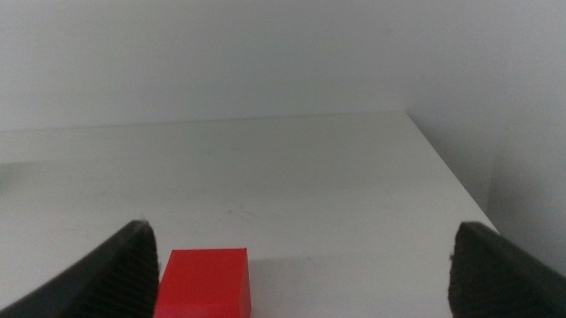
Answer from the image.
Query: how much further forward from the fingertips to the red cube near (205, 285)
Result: Roughly 14.6 centimeters.
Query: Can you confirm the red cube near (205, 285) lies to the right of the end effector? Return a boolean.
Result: False
